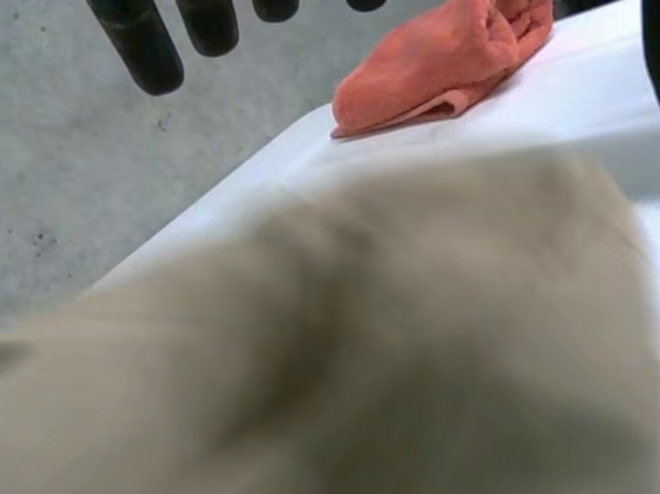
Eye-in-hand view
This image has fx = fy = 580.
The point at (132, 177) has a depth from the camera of 72.6 cm.
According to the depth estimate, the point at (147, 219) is 73.6 cm from the camera.
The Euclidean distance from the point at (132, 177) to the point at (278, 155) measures 18.0 cm.
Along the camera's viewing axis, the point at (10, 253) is 63.5 cm out.
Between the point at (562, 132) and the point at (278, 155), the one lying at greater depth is the point at (278, 155).
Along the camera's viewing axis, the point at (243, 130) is 84.0 cm out.
